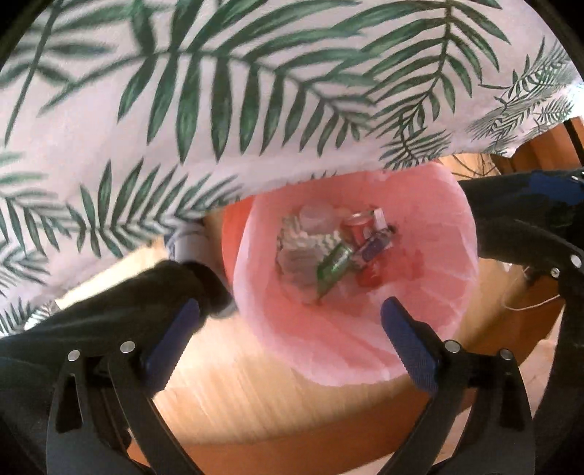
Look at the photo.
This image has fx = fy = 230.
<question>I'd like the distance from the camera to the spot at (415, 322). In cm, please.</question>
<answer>about 8.2 cm</answer>
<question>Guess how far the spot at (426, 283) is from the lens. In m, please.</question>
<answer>about 0.293 m</answer>
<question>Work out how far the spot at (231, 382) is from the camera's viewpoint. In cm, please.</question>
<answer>about 47.8 cm</answer>
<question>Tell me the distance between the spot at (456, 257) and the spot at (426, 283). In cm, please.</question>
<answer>about 6.7 cm</answer>
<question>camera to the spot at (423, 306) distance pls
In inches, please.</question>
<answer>about 10.7 in</answer>
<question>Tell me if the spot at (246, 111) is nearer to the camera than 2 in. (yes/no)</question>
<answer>no</answer>
